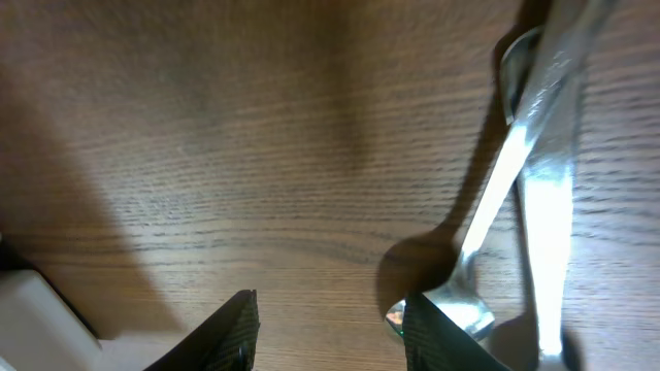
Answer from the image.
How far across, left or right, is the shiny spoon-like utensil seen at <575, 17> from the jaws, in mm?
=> Right: 62 mm.
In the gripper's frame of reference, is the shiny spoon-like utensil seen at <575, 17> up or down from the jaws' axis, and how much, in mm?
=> Up: 75 mm.
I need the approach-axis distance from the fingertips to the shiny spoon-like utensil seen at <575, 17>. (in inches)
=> 0.8 in.
